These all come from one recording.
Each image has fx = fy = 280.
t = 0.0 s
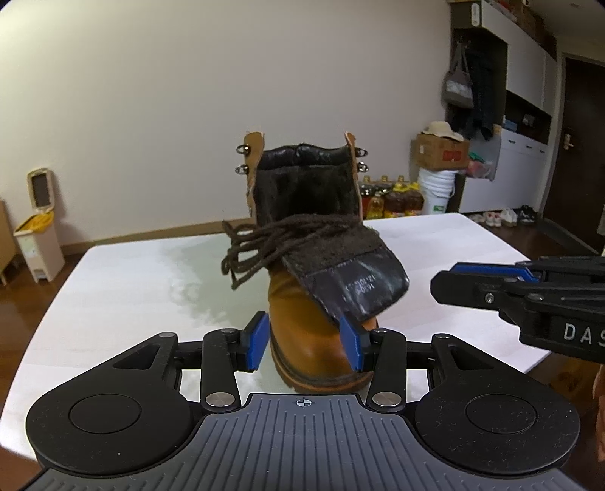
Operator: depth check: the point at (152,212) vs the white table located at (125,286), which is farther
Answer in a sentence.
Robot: Seen from the camera, of the point at (152,212) and the white table located at (125,286) the further one is the point at (152,212).
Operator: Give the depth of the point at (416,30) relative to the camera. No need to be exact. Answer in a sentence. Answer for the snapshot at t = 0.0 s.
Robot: The estimated depth of the point at (416,30) from the camera is 5ft.
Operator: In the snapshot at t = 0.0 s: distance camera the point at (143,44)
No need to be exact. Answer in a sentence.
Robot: Looking through the camera, the point at (143,44) is about 4ft away.
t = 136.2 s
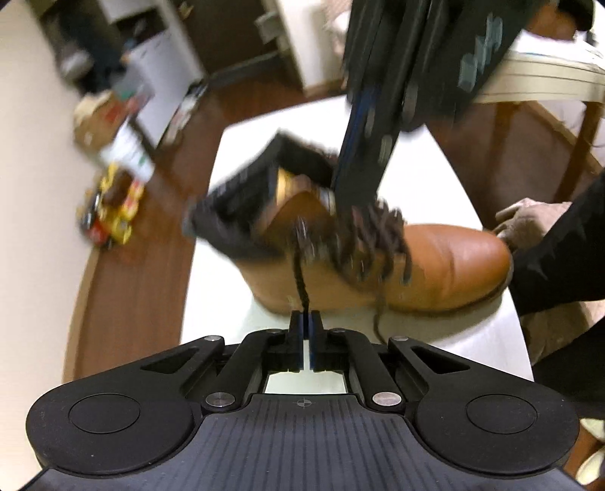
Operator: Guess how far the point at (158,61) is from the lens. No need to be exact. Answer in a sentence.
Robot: Relative to the camera, the point at (158,61) sits at a depth of 6ft.
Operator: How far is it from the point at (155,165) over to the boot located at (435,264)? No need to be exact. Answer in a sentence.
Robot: Measured in 3D, the distance from the point at (155,165) to the boot located at (435,264) is 8ft.
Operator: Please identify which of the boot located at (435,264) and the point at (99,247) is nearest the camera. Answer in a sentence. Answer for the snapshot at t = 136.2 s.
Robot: Depth-wise, of the boot located at (435,264) and the point at (99,247), the nearer is the boot located at (435,264).
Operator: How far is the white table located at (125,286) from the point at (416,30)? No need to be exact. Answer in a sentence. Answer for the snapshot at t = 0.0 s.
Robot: The Euclidean distance from the white table located at (125,286) to the point at (416,30) measures 8ft.
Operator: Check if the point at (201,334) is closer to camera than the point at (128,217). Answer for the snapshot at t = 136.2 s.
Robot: Yep
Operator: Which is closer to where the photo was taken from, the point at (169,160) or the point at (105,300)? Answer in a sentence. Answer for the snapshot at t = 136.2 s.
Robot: The nearer to the camera, of the point at (169,160) and the point at (105,300), is the point at (105,300).
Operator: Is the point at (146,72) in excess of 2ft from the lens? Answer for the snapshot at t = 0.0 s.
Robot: Yep
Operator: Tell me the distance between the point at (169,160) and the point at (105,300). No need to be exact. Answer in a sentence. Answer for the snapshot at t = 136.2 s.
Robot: The direct distance between the point at (169,160) and the point at (105,300) works out to 4ft.
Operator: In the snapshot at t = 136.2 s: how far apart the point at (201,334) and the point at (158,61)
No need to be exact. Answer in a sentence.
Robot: The distance of the point at (201,334) from the point at (158,61) is about 9ft.
